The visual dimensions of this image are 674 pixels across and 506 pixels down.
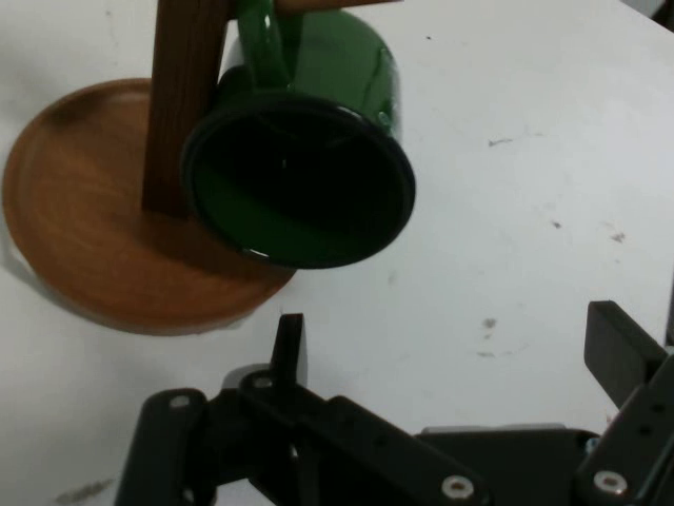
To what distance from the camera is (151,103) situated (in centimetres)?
25.3

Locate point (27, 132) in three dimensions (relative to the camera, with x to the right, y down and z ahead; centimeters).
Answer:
(-14.8, -5.7, 30.8)

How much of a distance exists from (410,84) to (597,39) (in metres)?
0.22

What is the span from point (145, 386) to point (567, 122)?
0.36 m

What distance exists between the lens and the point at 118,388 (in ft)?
0.93

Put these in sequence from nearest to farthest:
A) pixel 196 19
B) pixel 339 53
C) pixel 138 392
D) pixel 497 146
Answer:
pixel 196 19 → pixel 339 53 → pixel 138 392 → pixel 497 146

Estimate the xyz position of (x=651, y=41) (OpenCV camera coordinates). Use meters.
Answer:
(0.287, -0.193, 0.589)

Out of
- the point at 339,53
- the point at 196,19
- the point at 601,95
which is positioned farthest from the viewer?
the point at 601,95

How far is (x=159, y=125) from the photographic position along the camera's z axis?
10.25 inches

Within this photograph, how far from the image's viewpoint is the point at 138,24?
39.9 centimetres

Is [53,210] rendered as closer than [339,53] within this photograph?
No

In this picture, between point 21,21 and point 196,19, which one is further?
point 21,21

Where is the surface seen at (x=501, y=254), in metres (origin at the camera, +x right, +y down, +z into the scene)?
(0.103, 0.002, 0.400)

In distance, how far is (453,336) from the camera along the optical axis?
357 mm

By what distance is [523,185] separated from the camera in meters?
0.44

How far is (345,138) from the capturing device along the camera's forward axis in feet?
0.95

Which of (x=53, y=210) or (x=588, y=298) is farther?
(x=588, y=298)

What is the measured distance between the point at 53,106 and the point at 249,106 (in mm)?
155

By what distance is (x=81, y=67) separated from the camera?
0.37 metres

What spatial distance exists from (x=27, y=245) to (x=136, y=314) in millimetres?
56

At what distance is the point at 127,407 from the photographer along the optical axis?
0.924 ft

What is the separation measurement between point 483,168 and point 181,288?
0.23 meters

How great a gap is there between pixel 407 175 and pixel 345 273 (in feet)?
0.42
